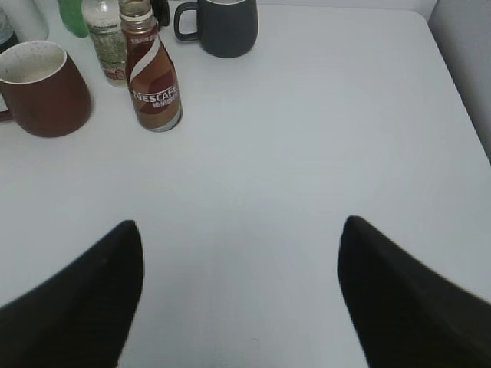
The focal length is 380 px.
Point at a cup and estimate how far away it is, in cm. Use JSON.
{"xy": [43, 87], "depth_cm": 39.6}
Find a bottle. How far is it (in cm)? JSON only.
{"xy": [150, 72], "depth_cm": 39.2}
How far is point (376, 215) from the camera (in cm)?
39.5
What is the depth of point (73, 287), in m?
0.079
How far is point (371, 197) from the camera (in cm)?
40.8
